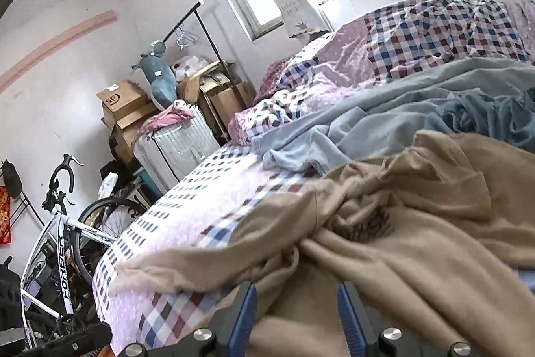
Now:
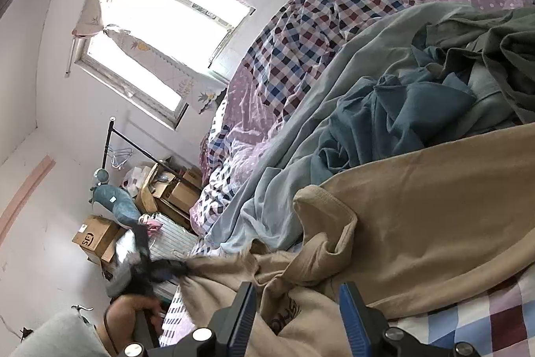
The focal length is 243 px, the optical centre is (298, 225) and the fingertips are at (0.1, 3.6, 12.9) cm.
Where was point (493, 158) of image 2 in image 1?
out of view
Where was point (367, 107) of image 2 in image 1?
[494, 108]
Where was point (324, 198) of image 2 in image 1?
[450, 144]
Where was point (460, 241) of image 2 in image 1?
out of view
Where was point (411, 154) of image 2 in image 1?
[530, 154]
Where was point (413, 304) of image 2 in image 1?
[512, 254]
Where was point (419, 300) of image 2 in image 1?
[517, 253]
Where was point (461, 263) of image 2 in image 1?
out of view
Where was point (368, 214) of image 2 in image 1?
[488, 175]
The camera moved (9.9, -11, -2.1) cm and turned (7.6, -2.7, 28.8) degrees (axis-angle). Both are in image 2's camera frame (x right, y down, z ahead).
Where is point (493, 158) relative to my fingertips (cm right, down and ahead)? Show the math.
Match in image 1: out of view, so can't triangulate
Depth: about 13.7 cm
Right of the camera: about 15.1 cm
Down from the camera: about -5.2 cm
Offset = (right, down, depth) - fingertips = (15.1, -5.2, 13.7) - (0.1, 3.6, 12.9) = (15.0, -8.8, 0.8) cm
If I closed now, would that point be between the fingertips? no
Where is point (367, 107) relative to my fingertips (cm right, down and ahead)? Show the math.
Match in image 1: (494, 108)
Lens distortion: too large to triangulate
Depth: about 25.6 cm
Right of the camera: about 8.3 cm
Down from the camera: about -14.0 cm
Offset = (right, down, depth) - fingertips = (8.3, -14.0, 25.6) - (0.1, 3.6, 12.9) = (8.2, -17.6, 12.7) cm
If I closed now, would that point be between the fingertips? no
